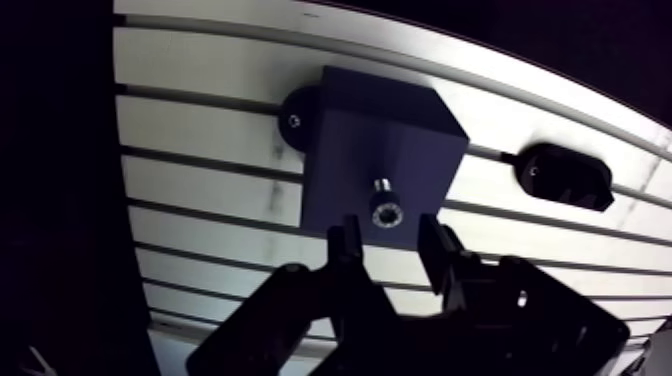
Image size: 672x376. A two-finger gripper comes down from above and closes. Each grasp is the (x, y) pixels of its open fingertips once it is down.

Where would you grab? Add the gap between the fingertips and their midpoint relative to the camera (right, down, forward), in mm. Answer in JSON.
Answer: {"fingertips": [[558, 205], [585, 145]], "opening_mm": 58, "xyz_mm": [204, -13, 264]}

